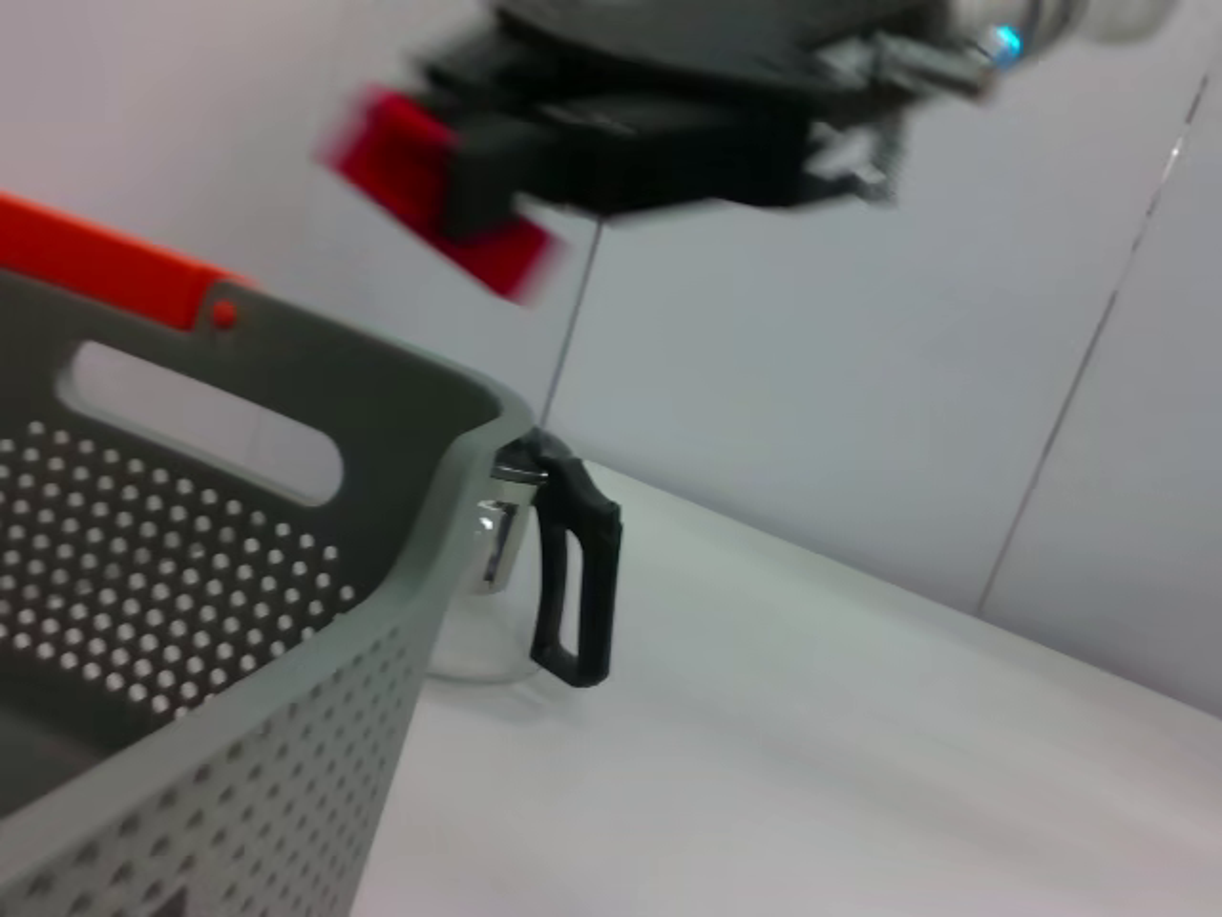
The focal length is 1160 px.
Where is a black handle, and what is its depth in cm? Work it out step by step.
Pixel: (569, 505)
Edges: (574, 454), (578, 686)
Span in pixels = √((578 - 574)² + (686 - 454)²) = 232 px
Physical span ≈ 11.1 cm
Depth = focal length × physical span / span in pixels = 1160 × 11.1 / 232 = 55.5 cm
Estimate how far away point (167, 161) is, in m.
0.509
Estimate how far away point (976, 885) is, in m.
0.540
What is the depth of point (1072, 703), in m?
0.785
